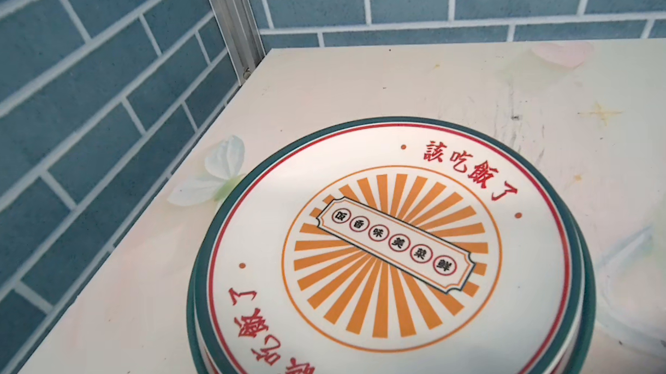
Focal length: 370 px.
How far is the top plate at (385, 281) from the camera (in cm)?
16.7
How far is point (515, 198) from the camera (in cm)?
19.1
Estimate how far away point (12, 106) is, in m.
0.267
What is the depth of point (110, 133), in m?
0.341
